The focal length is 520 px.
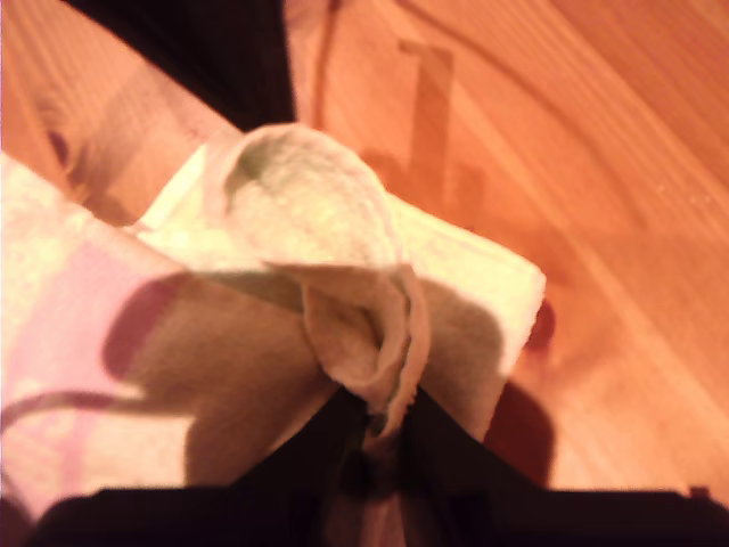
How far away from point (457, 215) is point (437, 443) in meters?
0.10

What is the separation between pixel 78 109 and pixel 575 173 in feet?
0.60

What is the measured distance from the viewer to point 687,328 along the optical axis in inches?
6.01

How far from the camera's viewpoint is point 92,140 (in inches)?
7.55

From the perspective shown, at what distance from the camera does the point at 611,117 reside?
0.574ft

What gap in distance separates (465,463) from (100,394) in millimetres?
97

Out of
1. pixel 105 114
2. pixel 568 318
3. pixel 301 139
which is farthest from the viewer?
pixel 105 114

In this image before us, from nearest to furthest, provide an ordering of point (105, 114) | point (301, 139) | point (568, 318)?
point (301, 139) → point (568, 318) → point (105, 114)

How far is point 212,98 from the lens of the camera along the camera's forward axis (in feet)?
0.39

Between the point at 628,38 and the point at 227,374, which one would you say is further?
the point at 628,38

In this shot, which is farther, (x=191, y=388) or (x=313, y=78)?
(x=313, y=78)

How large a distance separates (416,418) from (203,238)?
7.8cm

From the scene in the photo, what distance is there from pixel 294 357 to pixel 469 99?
112 mm

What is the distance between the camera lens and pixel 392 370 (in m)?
0.11

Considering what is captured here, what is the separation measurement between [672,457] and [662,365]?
25mm

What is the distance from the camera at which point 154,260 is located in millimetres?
139

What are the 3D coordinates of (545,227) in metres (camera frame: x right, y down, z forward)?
(0.056, -0.015, 0.166)

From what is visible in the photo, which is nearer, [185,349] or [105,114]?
[185,349]

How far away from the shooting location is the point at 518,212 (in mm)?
169

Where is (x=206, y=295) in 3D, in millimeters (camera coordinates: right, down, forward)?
(-43, 6, 135)

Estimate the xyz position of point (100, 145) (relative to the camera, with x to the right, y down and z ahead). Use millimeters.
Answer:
(-99, -47, 191)

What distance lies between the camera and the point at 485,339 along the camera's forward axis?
13.8 centimetres

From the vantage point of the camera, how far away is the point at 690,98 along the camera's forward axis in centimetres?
17.4
